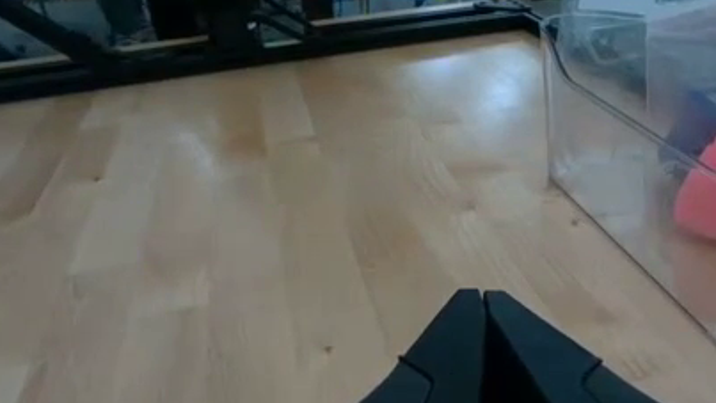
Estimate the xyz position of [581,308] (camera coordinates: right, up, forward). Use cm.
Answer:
(11.6, -5.5, 28.7)

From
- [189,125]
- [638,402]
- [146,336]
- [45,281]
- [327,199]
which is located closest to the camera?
[638,402]

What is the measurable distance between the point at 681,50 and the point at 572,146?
159 millimetres

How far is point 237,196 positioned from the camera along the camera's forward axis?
1.420 feet

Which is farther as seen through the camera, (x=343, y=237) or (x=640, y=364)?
(x=343, y=237)

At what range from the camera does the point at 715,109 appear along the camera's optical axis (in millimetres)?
288

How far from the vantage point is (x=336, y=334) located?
295 mm

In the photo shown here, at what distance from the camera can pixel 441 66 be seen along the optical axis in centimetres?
63.8

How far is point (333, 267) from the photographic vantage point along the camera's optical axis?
13.58 inches

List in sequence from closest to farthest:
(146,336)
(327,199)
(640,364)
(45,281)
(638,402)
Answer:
1. (638,402)
2. (640,364)
3. (146,336)
4. (45,281)
5. (327,199)

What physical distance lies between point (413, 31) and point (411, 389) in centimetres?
71.1

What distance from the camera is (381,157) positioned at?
0.46m

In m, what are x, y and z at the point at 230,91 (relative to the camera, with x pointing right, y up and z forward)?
(-0.133, 0.117, 0.634)

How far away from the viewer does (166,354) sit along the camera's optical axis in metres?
0.30

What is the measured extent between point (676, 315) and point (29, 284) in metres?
0.37

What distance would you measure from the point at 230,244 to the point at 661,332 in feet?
0.85

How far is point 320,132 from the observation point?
0.52 meters

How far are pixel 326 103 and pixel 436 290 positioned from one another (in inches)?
12.11

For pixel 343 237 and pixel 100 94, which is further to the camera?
pixel 100 94

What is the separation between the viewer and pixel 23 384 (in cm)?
29.4

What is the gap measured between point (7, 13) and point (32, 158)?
21.0cm

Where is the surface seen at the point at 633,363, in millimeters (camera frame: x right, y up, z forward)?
(127, -75, 252)

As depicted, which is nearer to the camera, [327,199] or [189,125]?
[327,199]
